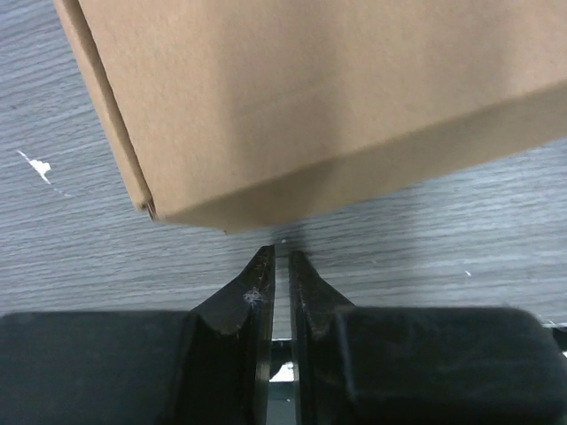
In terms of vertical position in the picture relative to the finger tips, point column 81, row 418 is further down.
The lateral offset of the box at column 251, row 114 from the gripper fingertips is 0.5 cm to the left.
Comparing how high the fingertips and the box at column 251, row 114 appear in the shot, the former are lower.
